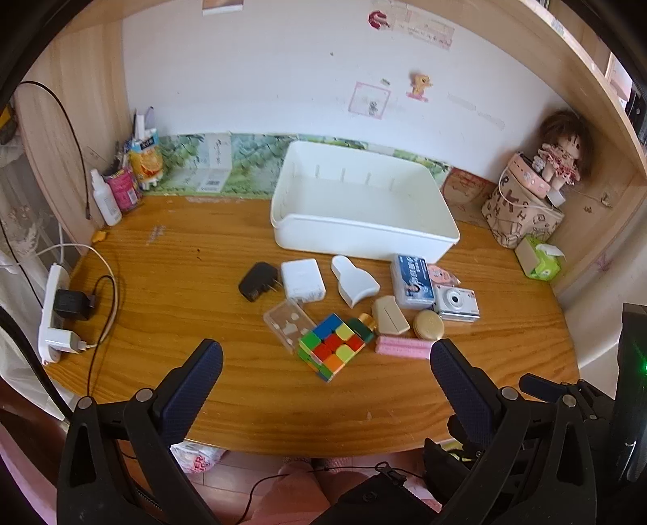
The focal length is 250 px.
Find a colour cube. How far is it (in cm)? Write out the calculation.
Location: (331, 343)
Endpoints: (317, 325), (351, 359)
Size in the image = √((351 - 317)² + (359 - 325)²) = 48 px
True size ≈ 5.5 cm
Distance from the camera = focal length · true size / size in the image = 250 · 5.5 / 48 = 28.6 cm
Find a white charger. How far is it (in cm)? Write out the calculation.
Location: (302, 276)
Endpoints: (299, 260), (306, 302)
Size in the image = √((306 - 299)² + (302 - 260)²) = 43 px
True size ≈ 6.3 cm
Distance from the camera = focal length · true size / size in the image = 250 · 6.3 / 43 = 36.6 cm
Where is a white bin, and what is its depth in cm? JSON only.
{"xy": [344, 201], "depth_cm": 51.2}
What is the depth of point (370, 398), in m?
0.29
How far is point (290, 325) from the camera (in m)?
0.32
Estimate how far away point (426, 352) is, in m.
0.32
